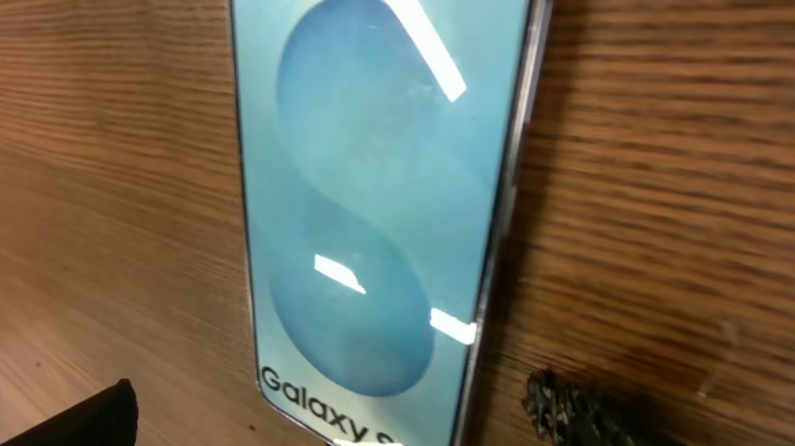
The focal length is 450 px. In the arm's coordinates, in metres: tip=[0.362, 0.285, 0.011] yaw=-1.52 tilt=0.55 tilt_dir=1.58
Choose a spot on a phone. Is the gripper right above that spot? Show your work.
Phone: at (387, 83)
Where the gripper would land: (387, 366)
Gap right in the picture ≈ -0.004 m
Gap up in the picture ≈ 0.065 m
Picture right, in the arm's axes = (cos(yaw), sin(yaw)) = (cos(-1.52), sin(-1.52)) = (0.051, -0.999)
Picture up, in the arm's axes = (-sin(yaw), cos(yaw)) = (0.999, 0.051)
Move = gap right * picture right + gap up * picture up = -0.004 * (0.051, -0.999) + 0.065 * (0.999, 0.051) = (0.065, 0.007) m
Target = tip + move = (0.362, 0.285) + (0.065, 0.007) = (0.427, 0.292) m
Distance to move = sqrt(0.065^2 + 0.007^2) = 0.065 m
Lined up (within 0.02 m)? 0.065 >= 0.02, so no
